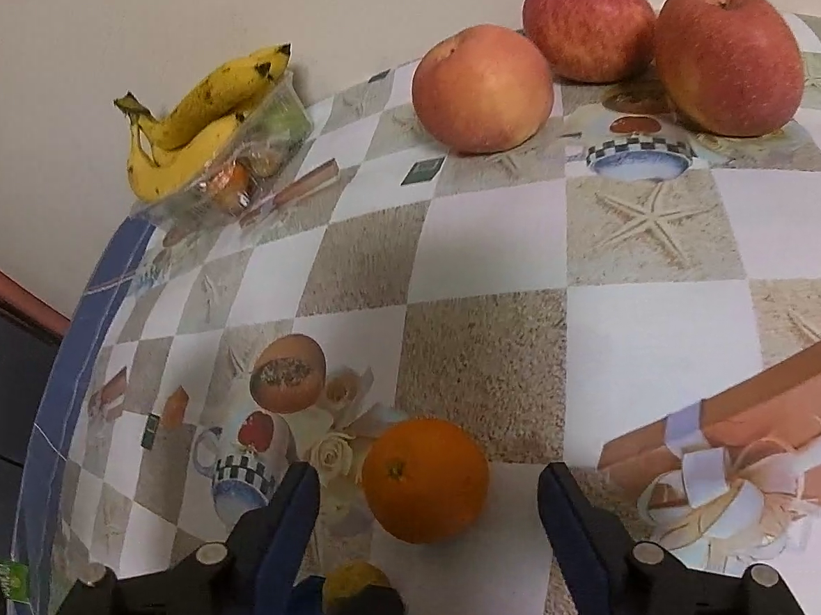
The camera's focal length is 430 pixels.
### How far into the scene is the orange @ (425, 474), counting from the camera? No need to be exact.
From the lens, the orange @ (425, 474) is about 12 cm away.

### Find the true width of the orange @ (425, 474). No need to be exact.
The real width of the orange @ (425, 474) is roughly 4 cm.

